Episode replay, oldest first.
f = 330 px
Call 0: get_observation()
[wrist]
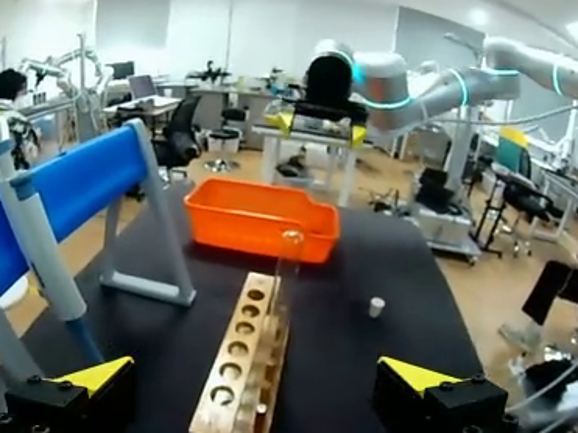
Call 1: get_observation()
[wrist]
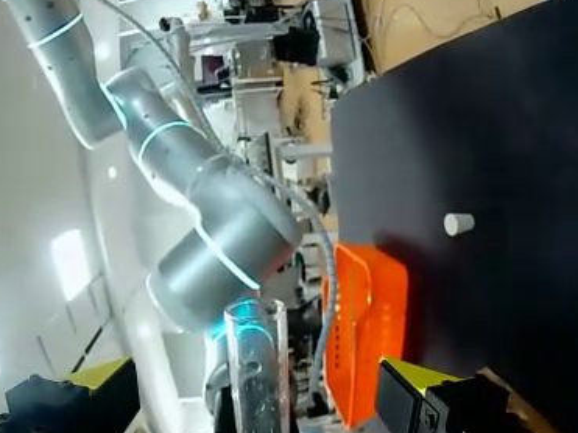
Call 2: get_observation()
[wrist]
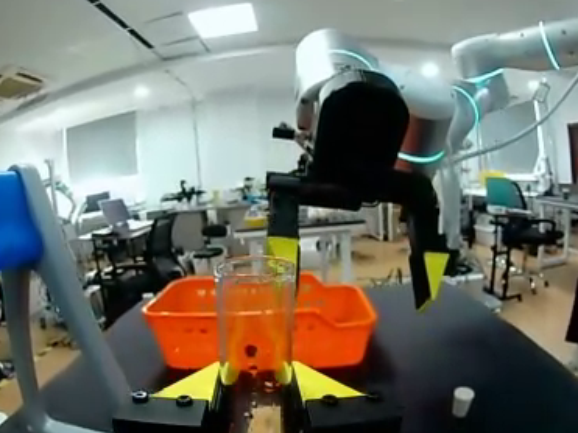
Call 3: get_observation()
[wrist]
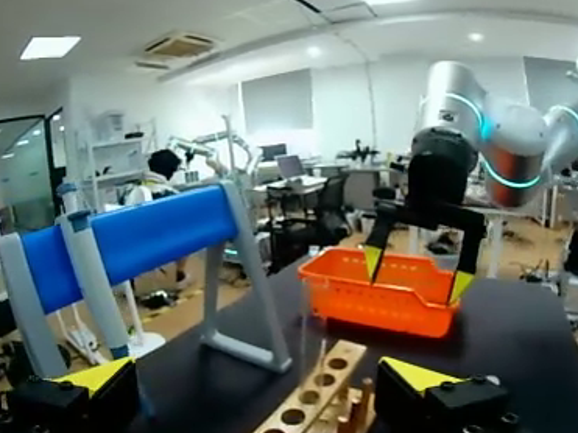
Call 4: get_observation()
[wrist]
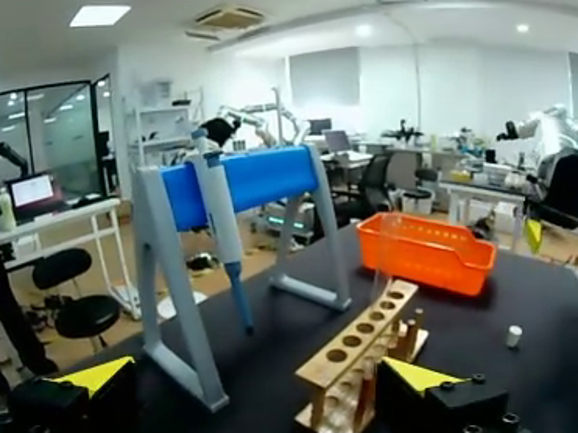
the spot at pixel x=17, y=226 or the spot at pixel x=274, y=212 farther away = spot at pixel x=274, y=212
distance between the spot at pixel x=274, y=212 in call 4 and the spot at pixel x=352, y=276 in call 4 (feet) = 8
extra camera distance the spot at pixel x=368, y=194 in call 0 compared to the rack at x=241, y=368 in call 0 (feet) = 10
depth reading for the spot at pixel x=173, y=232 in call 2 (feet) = 13
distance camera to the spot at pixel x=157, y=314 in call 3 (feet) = 7
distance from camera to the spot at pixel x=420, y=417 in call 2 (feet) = 1
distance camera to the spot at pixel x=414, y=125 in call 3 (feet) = 16
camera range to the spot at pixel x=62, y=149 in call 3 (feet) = 15
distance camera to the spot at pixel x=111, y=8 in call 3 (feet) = 7
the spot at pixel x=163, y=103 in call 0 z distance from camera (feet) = 8
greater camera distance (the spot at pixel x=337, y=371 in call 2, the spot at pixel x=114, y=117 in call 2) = spot at pixel x=114, y=117 in call 2
